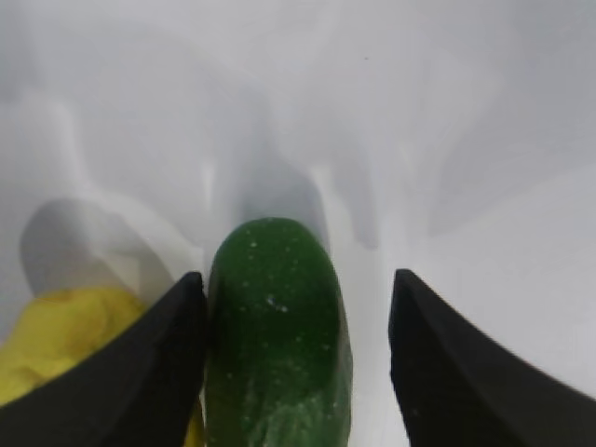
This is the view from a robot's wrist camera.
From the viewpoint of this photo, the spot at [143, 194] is 14.5 cm away.
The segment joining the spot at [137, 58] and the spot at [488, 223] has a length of 11.8 cm.
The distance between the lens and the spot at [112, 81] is 13.8 cm.
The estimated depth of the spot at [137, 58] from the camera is 13.7 cm.
